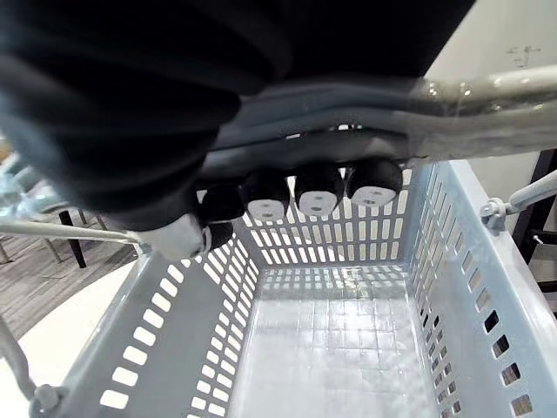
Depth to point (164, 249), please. About 8.9 cm from the camera.
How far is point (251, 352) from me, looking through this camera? Point (251, 352) sits about 32.3 cm away.
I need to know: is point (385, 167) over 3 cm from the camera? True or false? True
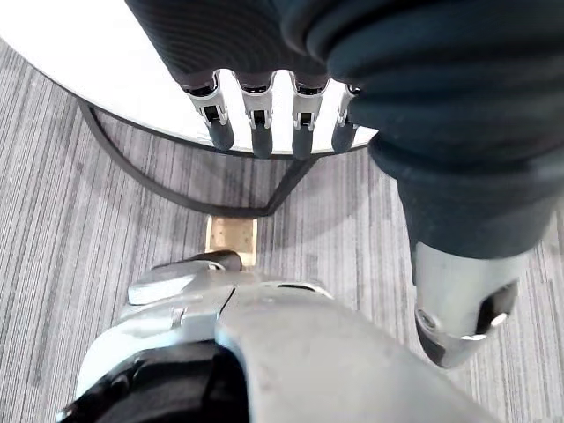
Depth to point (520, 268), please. About 9.0 cm from the camera.
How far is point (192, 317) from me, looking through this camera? Point (192, 317) sits about 13.5 cm away.
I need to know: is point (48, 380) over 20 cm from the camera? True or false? True
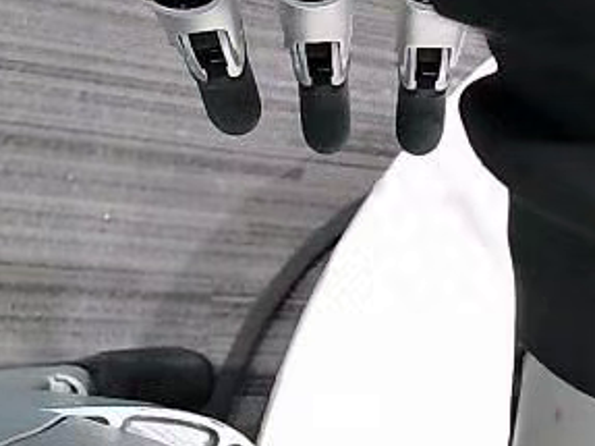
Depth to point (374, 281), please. About 25.8 cm from the camera.
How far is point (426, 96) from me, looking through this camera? Point (426, 96) sits about 18.6 cm away.
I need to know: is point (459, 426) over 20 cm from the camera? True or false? True
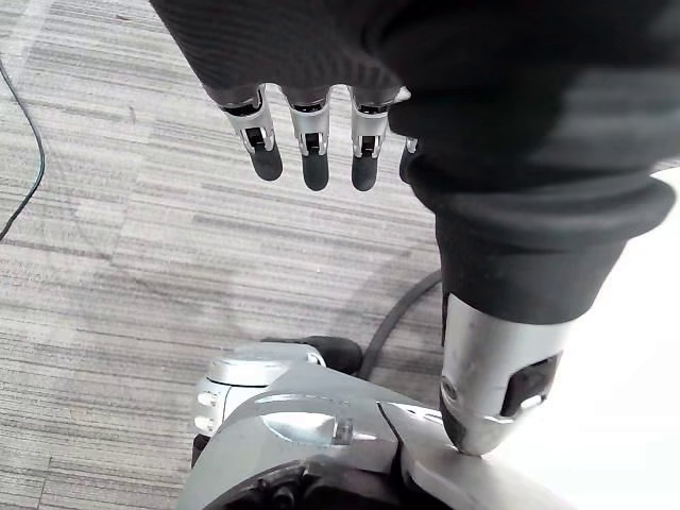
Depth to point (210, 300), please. About 56.2 cm from the camera.
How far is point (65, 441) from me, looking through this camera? Point (65, 441) sits about 49.5 cm away.
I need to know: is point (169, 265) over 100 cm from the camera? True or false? False
